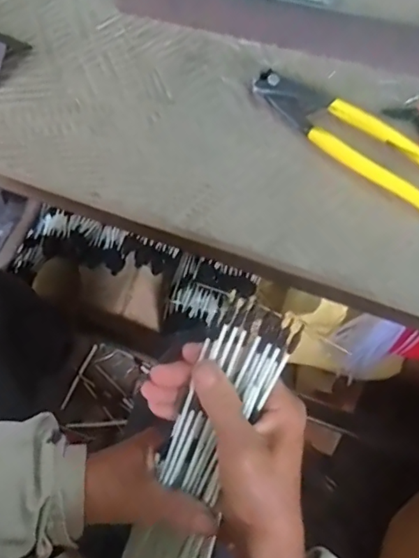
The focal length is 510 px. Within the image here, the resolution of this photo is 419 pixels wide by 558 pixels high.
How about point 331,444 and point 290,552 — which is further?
point 331,444

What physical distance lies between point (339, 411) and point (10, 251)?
2.491 ft

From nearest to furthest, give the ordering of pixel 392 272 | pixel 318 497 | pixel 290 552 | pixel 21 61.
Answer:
1. pixel 290 552
2. pixel 392 272
3. pixel 21 61
4. pixel 318 497

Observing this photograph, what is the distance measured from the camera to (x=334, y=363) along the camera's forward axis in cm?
97.3

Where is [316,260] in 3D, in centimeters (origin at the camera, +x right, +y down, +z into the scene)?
(7.3, -1.3, 35.2)

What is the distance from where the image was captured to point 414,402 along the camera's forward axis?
3.780 ft

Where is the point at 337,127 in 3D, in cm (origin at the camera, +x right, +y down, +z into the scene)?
(9.9, -11.7, 39.2)

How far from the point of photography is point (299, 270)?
0.350m

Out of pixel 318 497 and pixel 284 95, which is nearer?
pixel 284 95

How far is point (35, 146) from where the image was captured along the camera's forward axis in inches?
14.42

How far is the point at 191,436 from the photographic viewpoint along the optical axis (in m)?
0.345

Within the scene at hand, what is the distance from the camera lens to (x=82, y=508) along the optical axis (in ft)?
1.171

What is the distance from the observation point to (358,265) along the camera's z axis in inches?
14.02

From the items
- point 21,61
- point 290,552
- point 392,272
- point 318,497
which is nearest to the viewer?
point 290,552

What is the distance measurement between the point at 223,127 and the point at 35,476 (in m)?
0.277

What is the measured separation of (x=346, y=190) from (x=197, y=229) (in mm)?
115

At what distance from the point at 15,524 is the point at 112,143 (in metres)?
0.263

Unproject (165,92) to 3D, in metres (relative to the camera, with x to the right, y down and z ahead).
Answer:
(-0.034, -0.148, 0.394)

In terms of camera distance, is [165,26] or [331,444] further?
[331,444]

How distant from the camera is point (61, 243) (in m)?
1.004

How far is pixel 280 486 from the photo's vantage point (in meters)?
0.305

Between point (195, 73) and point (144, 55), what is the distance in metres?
0.046

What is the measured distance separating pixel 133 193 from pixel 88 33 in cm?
15.8
